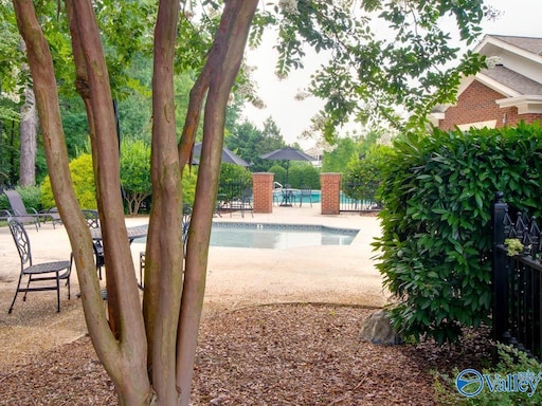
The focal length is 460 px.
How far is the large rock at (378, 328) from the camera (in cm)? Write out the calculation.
Opposite edges: (359, 336), (400, 336)
Actual span ≈ 31.1 cm
Apparent span = 400 - 359 = 41 px
Depth = focal length × actual span / apparent span = 460 × 31.1 / 41 = 348.9 cm
